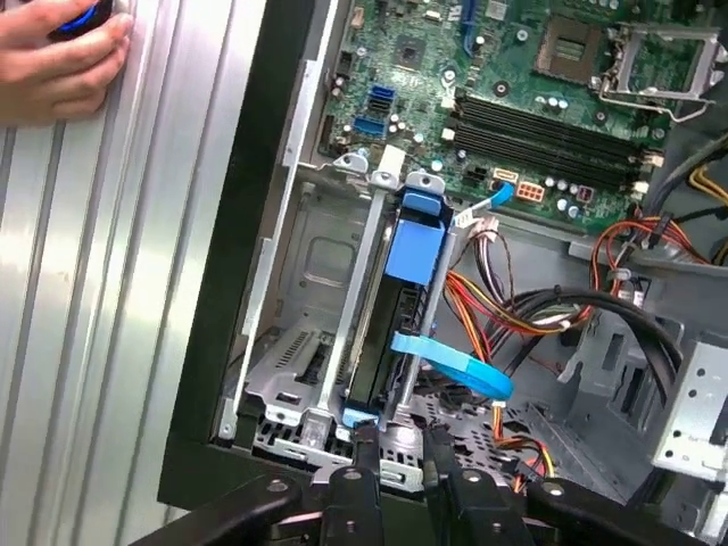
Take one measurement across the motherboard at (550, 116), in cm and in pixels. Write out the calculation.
Physical span: about 26.4 cm
Edges: (324, 116), (694, 116)
Span in pixels = 694 - 324 = 370 px
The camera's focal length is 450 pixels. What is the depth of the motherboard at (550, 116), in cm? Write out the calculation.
Distance from the camera = focal length * physical span / span in pixels = 450 * 26.4 / 370 = 32.1 cm
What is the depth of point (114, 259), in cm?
37.6
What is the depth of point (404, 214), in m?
0.206
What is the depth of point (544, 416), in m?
0.367
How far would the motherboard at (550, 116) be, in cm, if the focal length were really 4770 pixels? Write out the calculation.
Distance from the camera = focal length * physical span / span in pixels = 4770 * 26.4 / 370 = 340.3 cm
